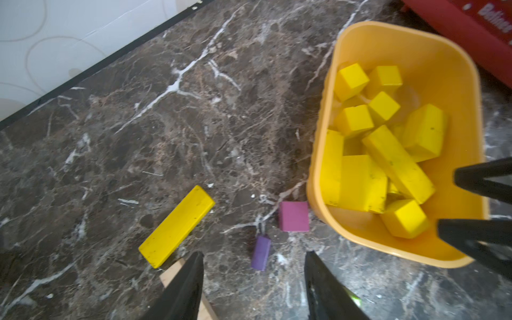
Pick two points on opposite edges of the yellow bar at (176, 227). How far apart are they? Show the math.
Actual size ≈ 3.1 cm
Edge pixels: (166, 217), (186, 236)
Apparent size = √((186 - 166)² + (236 - 217)²) = 28 px
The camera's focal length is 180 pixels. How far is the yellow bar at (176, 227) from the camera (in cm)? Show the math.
Depth = focal length · actual size / apparent size = 180 · 3.1 / 28 = 19.9 cm
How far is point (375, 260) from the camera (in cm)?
21.5
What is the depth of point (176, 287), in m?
0.07
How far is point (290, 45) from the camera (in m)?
0.29
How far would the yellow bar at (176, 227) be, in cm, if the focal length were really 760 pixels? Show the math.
Depth = focal length · actual size / apparent size = 760 · 3.1 / 28 = 84.1 cm
